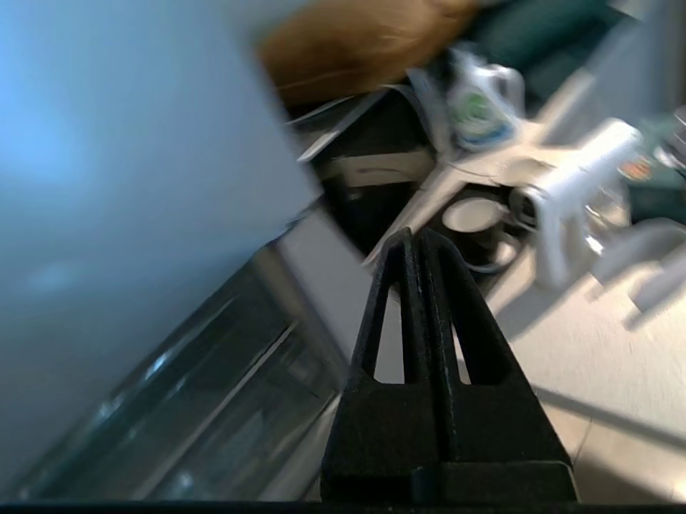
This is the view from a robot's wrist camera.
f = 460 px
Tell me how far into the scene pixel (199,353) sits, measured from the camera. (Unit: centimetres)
approx. 60.4cm
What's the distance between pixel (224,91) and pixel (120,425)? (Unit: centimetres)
approx. 39.1cm
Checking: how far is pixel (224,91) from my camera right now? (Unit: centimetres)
approx. 46.2cm
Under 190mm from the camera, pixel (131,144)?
no
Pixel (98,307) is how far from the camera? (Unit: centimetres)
approx. 40.7cm
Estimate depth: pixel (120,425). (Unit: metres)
approx. 0.544m
